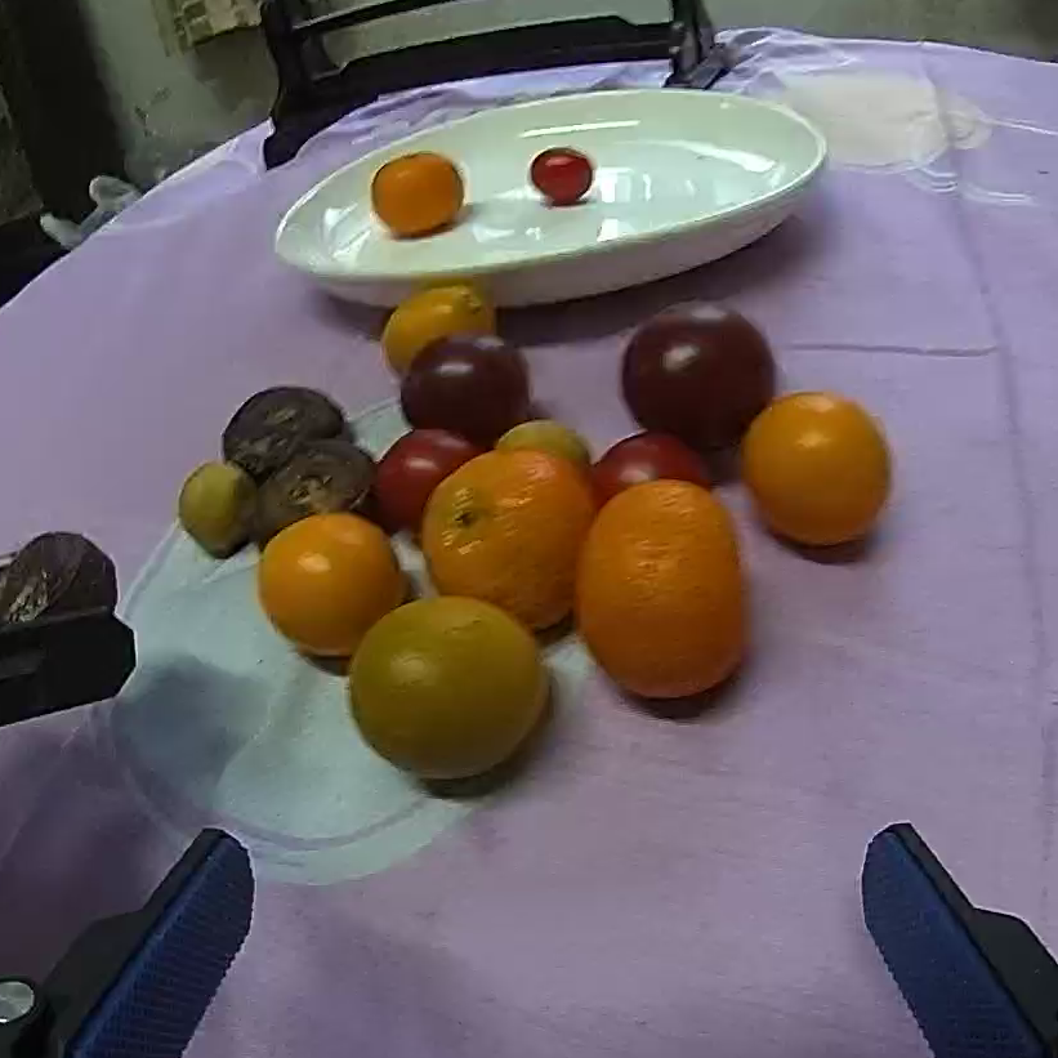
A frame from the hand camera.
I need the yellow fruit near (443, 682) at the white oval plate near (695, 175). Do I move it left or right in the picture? right
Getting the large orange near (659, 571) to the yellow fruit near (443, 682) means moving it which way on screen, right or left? left
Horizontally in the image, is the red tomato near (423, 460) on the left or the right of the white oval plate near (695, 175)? left
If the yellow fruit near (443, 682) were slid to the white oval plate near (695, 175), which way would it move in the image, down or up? up
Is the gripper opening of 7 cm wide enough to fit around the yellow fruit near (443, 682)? yes
